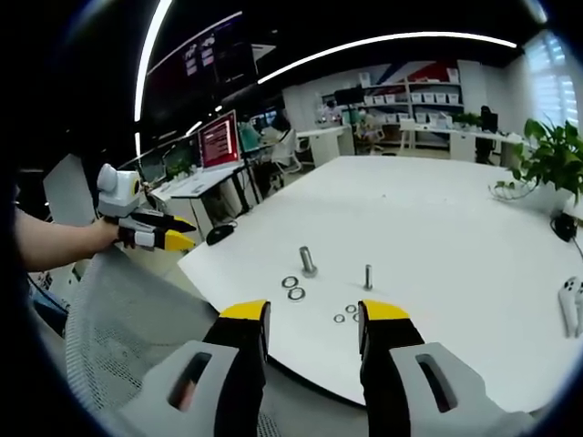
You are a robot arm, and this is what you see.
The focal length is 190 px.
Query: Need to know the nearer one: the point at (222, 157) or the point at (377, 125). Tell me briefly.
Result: That would be the point at (222, 157).
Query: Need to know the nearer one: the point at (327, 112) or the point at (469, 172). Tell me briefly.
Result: That would be the point at (469, 172).
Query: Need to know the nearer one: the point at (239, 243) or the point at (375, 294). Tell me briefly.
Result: That would be the point at (375, 294).
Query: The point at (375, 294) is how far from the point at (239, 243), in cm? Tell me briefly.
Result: Roughly 42.7 cm in a straight line.
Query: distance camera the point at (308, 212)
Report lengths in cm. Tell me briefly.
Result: It's 65.1 cm away.
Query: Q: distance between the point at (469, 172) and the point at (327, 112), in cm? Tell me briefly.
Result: Straight line: 520.7 cm.
